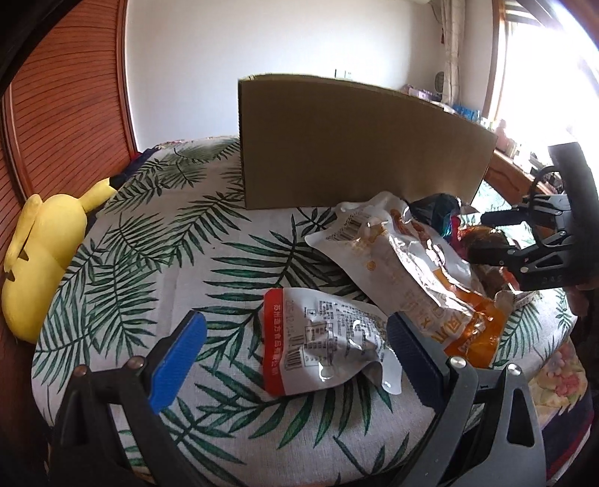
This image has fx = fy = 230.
closer: the spot at pixel (318,338) or the cardboard box seen at (359,150): the spot at pixel (318,338)
measured depth of the leaf-print cloth seen at (157,232): 0.185 metres
depth reading for the spot at pixel (188,191): 0.239 metres
distance from camera to the spot at pixel (285,381): 0.102 metres
depth of the spot at pixel (415,335): 0.081 metres
